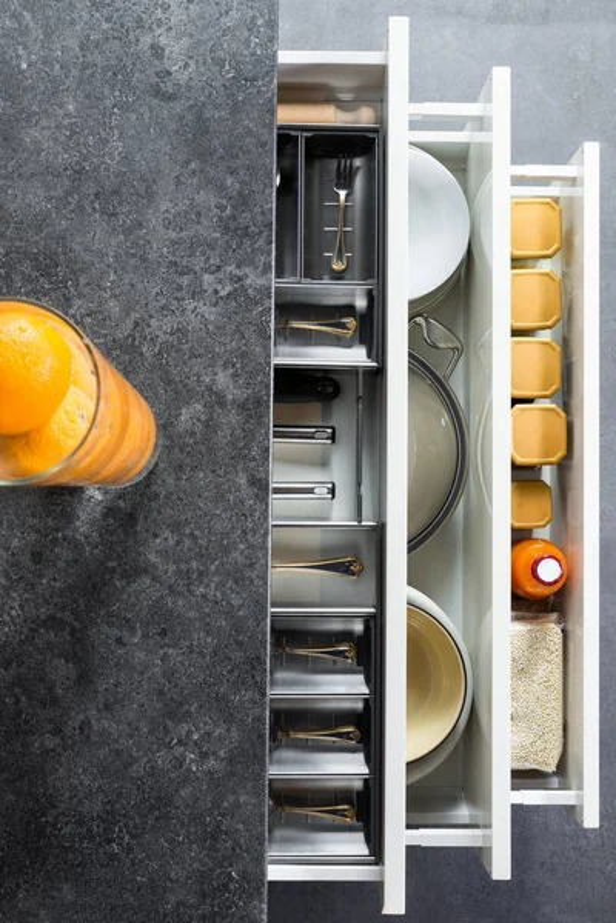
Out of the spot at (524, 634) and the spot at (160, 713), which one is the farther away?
spot at (524, 634)
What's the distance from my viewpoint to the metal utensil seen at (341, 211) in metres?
1.37
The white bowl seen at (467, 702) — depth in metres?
1.42
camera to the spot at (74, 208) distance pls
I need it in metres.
1.05
